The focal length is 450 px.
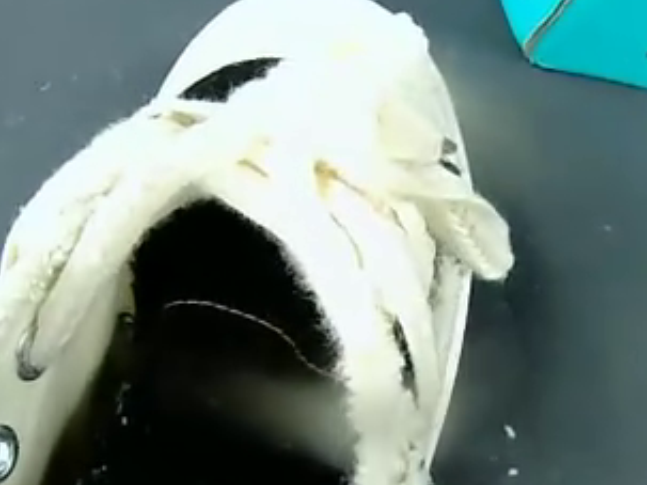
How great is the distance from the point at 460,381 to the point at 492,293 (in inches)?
1.24

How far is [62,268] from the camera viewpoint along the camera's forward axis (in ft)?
0.239

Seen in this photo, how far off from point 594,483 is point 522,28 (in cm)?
18.5

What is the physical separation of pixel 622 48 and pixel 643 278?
0.321 ft

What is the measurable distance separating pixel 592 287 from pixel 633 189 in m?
0.051

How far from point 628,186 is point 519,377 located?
0.095 metres

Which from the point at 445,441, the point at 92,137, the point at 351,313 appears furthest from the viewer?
the point at 92,137

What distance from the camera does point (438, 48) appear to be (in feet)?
0.554

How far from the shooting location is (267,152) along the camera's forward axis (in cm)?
7.2

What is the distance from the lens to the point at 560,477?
0.126m

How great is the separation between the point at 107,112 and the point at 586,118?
0.632ft

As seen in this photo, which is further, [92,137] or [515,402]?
[92,137]

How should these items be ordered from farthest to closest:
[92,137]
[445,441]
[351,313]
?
[92,137], [445,441], [351,313]

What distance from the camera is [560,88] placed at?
167mm

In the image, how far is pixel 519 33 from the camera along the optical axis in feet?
0.543

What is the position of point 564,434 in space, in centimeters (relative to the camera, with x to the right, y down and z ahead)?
(8.4, 6.5, 13.0)

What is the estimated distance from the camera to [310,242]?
0.066m

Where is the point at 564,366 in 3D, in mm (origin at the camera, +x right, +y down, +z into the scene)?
(84, 41, 136)

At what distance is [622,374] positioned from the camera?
0.136 meters

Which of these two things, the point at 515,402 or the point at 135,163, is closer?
the point at 135,163

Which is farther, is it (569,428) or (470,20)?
(470,20)

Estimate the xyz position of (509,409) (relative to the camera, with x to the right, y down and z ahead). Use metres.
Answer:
(0.061, 0.054, 0.133)

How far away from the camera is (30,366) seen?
0.234ft
